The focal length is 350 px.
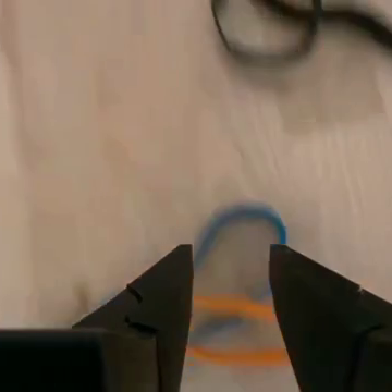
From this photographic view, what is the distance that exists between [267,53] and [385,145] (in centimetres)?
7.2

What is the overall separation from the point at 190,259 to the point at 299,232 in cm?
8.2

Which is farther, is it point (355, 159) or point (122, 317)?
point (355, 159)

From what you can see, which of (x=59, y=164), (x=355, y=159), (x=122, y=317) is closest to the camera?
(x=122, y=317)

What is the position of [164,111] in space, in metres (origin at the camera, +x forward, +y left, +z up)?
(0.181, 0.016, 0.043)

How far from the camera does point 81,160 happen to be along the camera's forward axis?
0.608 feet

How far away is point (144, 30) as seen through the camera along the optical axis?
19.0cm

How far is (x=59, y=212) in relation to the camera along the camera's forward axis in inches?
7.21

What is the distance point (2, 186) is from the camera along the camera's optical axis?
19.1cm

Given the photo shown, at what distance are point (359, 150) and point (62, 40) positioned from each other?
17.0 cm

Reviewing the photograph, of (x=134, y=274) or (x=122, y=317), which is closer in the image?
(x=122, y=317)

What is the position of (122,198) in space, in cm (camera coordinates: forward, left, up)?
(17.8, 3.7, -0.1)

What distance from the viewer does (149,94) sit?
18.4cm

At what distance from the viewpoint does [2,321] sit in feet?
0.589

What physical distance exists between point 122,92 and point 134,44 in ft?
0.091

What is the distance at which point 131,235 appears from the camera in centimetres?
17.4

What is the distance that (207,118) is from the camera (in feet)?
0.579

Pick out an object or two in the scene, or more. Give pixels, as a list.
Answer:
- blue band [243, 222]
- orange band [227, 328]
